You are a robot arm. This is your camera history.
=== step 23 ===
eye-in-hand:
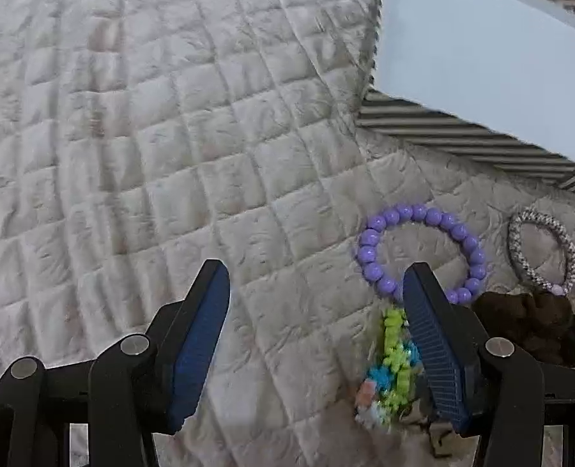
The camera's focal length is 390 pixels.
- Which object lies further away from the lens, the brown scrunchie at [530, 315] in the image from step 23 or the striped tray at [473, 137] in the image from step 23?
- The striped tray, by depth.
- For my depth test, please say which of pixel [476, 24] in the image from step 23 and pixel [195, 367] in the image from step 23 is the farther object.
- That's pixel [476, 24] in the image from step 23.
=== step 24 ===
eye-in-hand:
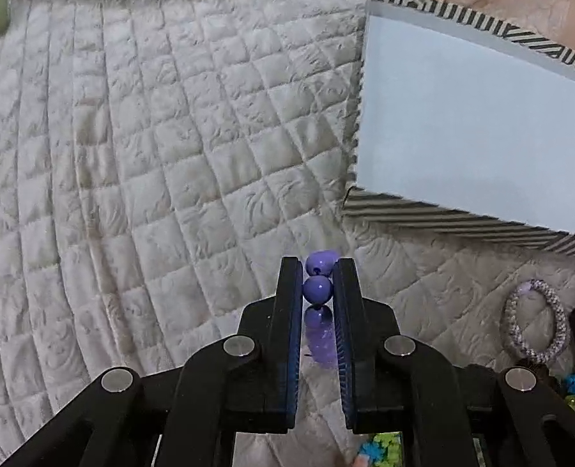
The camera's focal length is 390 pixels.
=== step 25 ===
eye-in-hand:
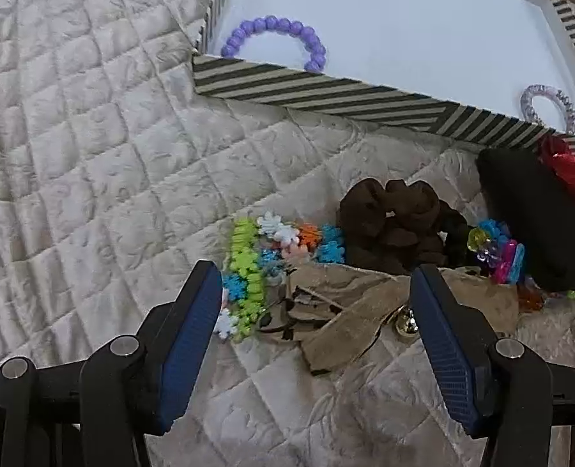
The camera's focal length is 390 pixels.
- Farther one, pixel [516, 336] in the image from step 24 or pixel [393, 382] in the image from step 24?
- I'd go with pixel [516, 336] in the image from step 24.
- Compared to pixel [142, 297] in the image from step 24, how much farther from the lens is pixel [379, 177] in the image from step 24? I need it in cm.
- Pixel [379, 177] in the image from step 24 is 4.1 cm farther back.
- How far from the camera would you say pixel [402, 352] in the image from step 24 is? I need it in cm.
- Its depth is about 7.3 cm.
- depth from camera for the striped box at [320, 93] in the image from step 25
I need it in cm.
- Approximately 20.7 cm.
